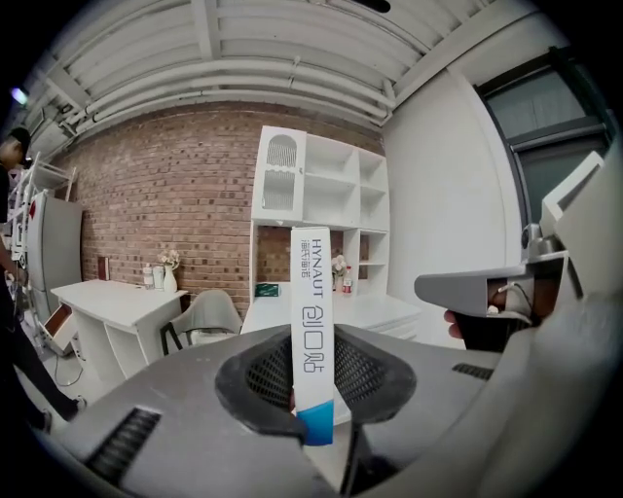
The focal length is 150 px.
Which of the bandage box at (314, 320) or pixel (230, 334) is the shorter distance from the camera? bandage box at (314, 320)
what is distance between the bandage box at (314, 320) and pixel (349, 247)
[cm] Roughly is fine. Leave out the unit. 109
Distance of pixel (355, 232) from camera < 60 cm? (Y/N) N
Pixel (289, 124) — depth, in cm? Roughly is fine. Leave out the unit. 117
How far is pixel (202, 255) from where the picture was taken, in cm? Roughly is fine. Leave out the unit. 101
